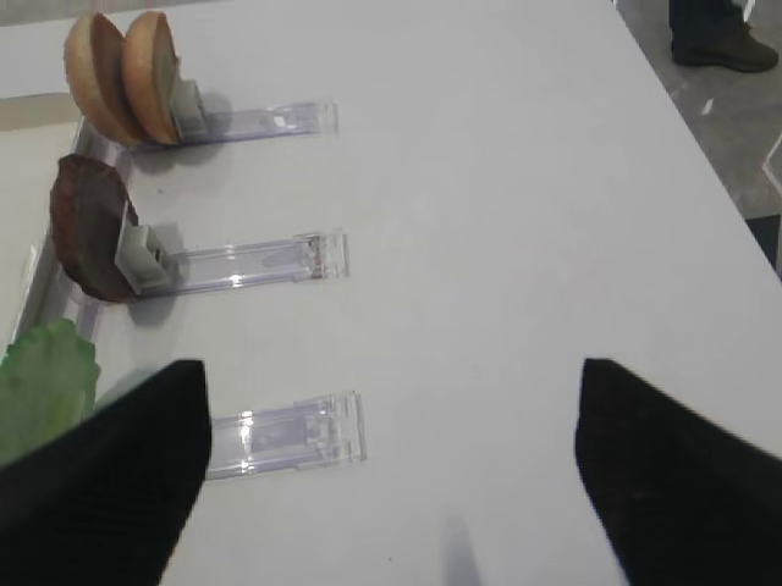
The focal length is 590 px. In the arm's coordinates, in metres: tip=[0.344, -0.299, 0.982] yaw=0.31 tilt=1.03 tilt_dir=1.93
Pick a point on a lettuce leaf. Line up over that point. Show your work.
Lettuce leaf: at (50, 371)
Going straight down, the gripper lands: below the picture
Offset right in the picture ≈ -0.168 m
Offset up in the picture ≈ 0.079 m
Picture right, in the arm's axes = (cos(yaw), sin(yaw)) = (cos(0.31), sin(0.31)) = (0.952, 0.305)
Picture up, in the arm's axes = (-sin(yaw), cos(yaw)) = (-0.305, 0.952)
Move = offset right · picture right + offset up · picture up = -0.168 · (0.952, 0.305) + 0.079 · (-0.305, 0.952) = (-0.184, 0.024) m
Goal = tip + move = (0.344, -0.299) + (-0.184, 0.024) = (0.160, -0.275) m
Distance to move = √((-0.184)² + 0.024²) = 0.186 m
Lined up already (within 0.02 m)? 0.186 ≥ 0.02, so no
